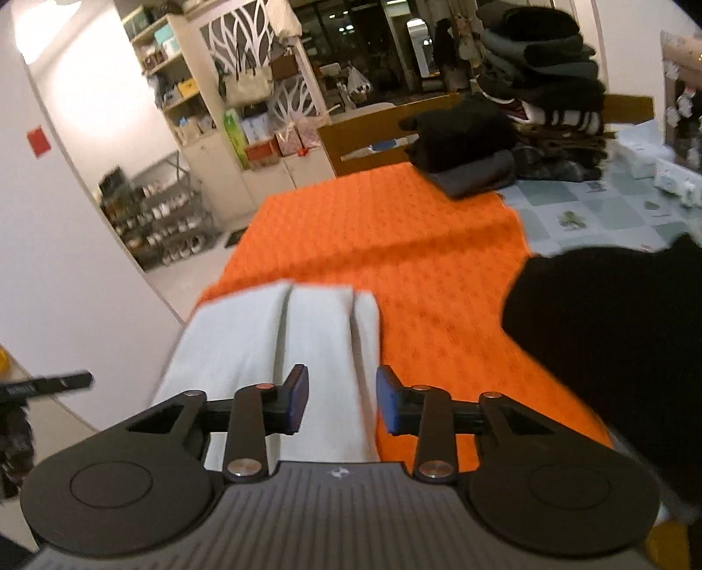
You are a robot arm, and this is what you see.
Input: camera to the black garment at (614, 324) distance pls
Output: 0.22 m
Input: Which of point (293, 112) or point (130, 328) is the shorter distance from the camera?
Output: point (130, 328)
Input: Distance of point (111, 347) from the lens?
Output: 1.29 m
